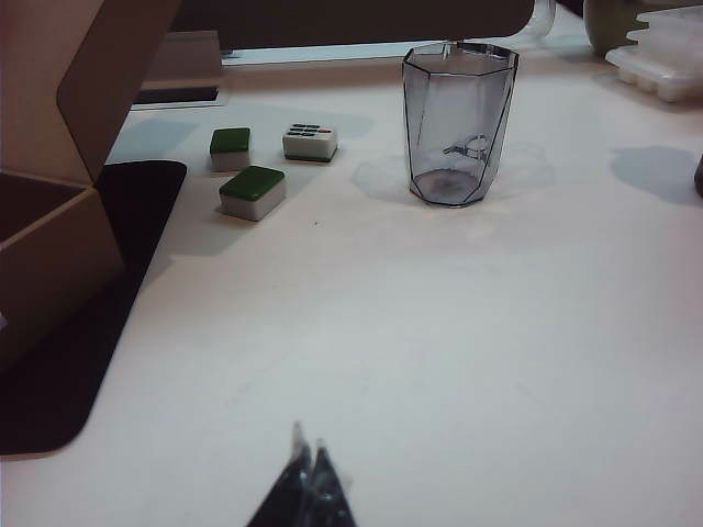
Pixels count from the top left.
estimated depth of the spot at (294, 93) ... 589 millimetres
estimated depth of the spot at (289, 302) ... 300 millimetres
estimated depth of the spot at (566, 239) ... 347 millimetres
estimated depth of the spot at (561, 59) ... 674 millimetres
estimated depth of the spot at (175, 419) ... 237 millimetres
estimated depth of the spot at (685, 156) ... 443 millimetres
